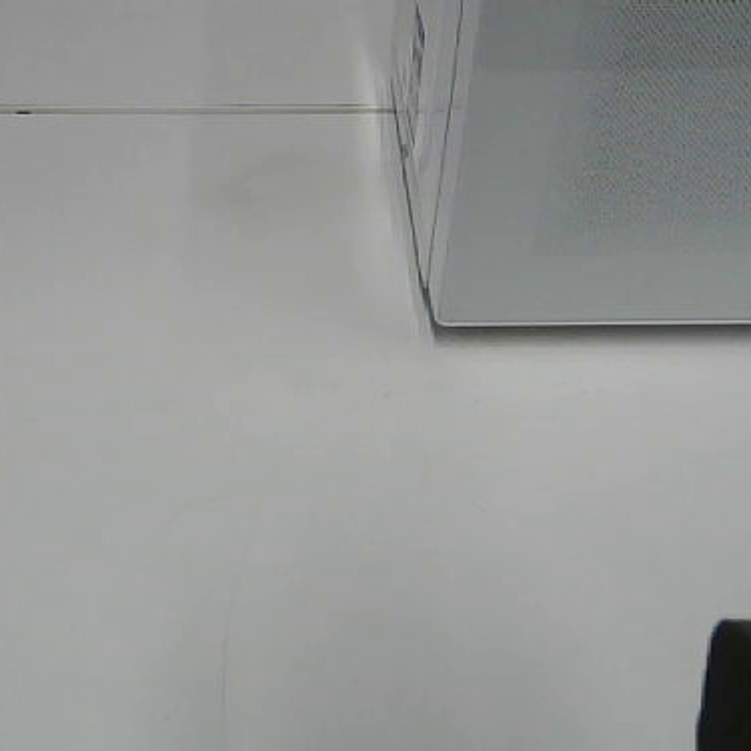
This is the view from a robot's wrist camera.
fingertips → the microwave at x=673, y=159: 0.41 m.
